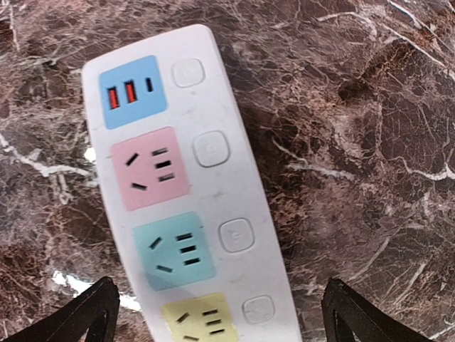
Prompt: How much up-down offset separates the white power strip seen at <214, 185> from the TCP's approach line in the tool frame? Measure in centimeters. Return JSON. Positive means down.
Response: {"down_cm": -3.3}

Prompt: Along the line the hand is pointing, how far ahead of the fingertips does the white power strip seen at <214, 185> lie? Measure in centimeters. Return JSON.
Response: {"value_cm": 3.7}

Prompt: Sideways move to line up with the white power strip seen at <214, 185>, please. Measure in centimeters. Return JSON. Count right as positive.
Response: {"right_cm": -0.4}

